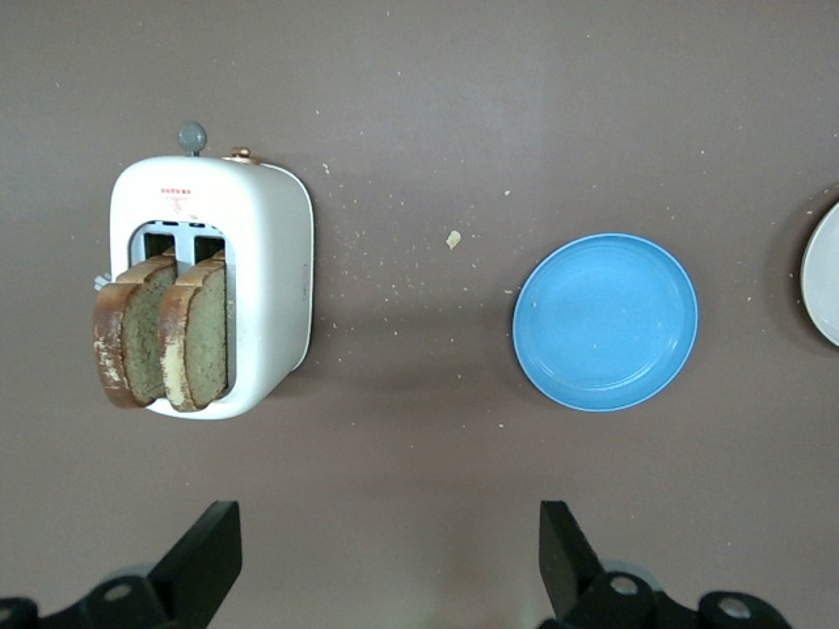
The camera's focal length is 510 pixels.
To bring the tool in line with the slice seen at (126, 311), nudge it left.
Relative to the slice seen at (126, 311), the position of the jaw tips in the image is lower.
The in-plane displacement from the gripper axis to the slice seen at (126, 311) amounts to 0.197 metres left and 0.052 metres up.
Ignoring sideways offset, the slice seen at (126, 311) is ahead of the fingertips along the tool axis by 0.191 metres.
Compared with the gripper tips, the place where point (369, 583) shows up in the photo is lower.
